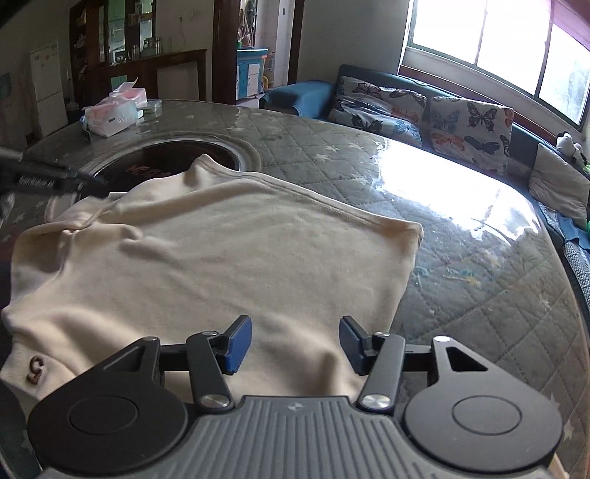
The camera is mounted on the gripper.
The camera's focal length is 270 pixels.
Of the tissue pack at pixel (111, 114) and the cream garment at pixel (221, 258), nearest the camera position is the cream garment.
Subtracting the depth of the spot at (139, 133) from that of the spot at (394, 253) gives -0.21 m.
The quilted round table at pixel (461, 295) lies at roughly 0.22 m from the camera.
